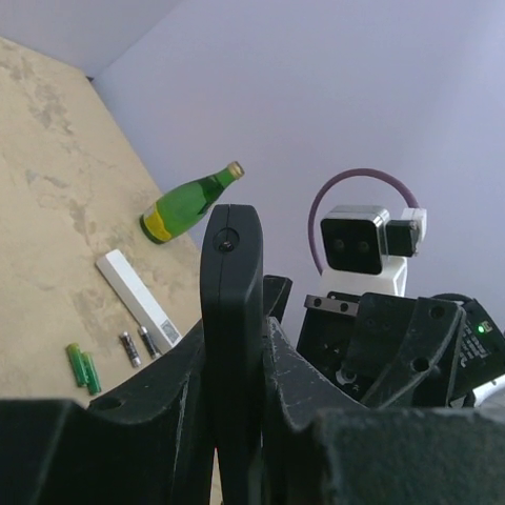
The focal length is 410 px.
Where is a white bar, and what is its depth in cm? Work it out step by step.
Position in the image: (113, 265)
Edges: (128, 308), (150, 292)
Size in pixels = √((150 - 128)² + (308 - 292)²) = 27 px
True size ≈ 3.6 cm
Distance = focal length × true size / size in pixels = 410 × 3.6 / 27 = 54.7 cm
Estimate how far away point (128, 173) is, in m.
0.733
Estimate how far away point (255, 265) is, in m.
0.089
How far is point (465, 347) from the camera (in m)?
0.280
